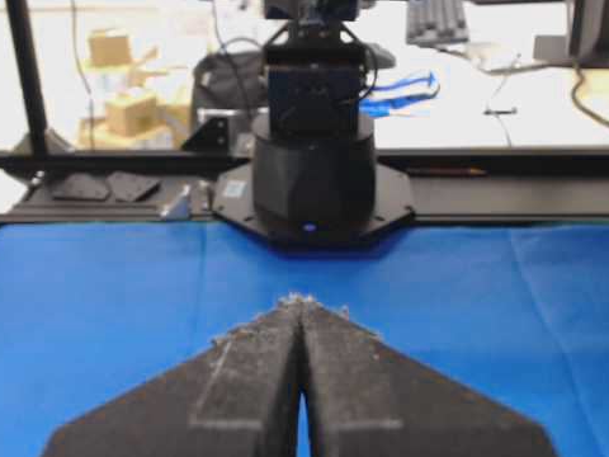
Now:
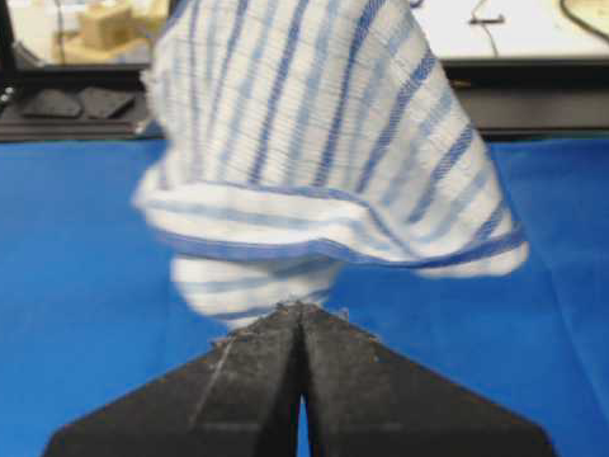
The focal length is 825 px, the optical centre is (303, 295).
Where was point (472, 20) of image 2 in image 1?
[486, 111]
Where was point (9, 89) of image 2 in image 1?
[40, 173]
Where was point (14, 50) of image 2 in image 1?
[46, 135]
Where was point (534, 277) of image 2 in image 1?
[550, 358]
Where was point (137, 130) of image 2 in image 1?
[162, 212]
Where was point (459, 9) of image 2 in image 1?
[474, 100]
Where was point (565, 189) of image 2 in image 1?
[579, 274]
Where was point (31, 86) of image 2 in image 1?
[61, 170]
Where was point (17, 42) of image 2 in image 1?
[49, 128]
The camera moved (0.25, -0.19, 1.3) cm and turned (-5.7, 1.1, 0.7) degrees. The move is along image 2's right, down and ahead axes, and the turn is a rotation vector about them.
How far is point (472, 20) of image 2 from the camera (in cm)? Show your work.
Match in image 1: (486, 111)
Lens distortion: small
With the camera's turn undone = (486, 111) rotated by (5.7, -1.1, -0.7) degrees = (471, 21)
Disparity in x = 471 - 472 = -1 px, too small to triangulate
Depth by eye ~ 110.4 cm
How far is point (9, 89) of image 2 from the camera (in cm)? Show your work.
Match in image 1: (40, 173)
Lens distortion: small
With the camera's turn undone = (40, 173) rotated by (5.7, -1.1, -0.7) degrees = (15, 90)
Disparity in x = 15 - 9 = 6 px, too small to triangulate
Depth by eye ~ 92.8 cm
